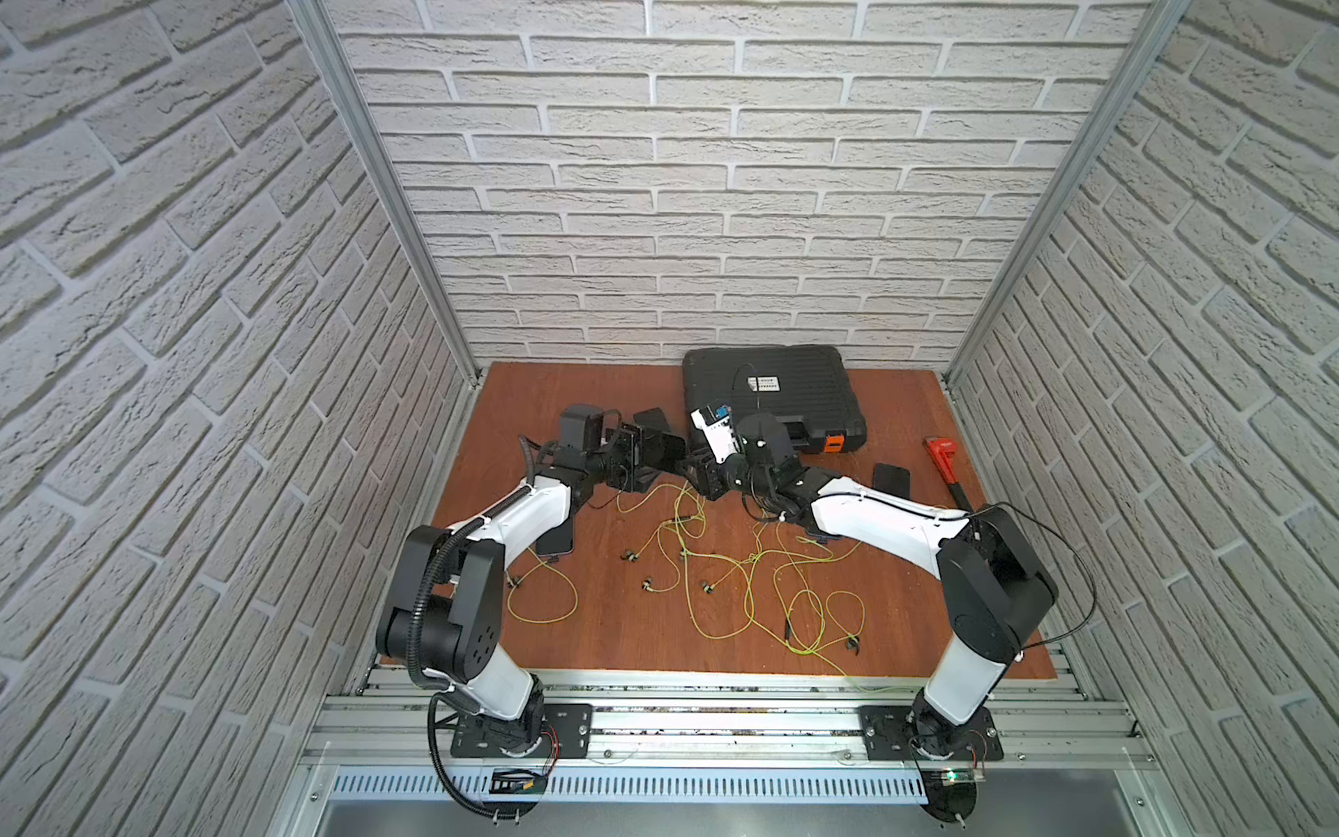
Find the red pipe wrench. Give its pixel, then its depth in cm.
(942, 448), 107.7 cm
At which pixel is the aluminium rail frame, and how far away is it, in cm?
(819, 717), 78.8 cm
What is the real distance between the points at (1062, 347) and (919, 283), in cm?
29.8
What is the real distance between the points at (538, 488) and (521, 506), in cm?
4.9
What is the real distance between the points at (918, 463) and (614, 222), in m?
0.795
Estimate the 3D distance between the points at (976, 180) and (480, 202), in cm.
91.0
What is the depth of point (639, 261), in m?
1.044
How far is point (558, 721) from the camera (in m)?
0.756
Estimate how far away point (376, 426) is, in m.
0.890
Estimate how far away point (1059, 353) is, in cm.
91.7
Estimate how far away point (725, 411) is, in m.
0.758
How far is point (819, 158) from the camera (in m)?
0.880
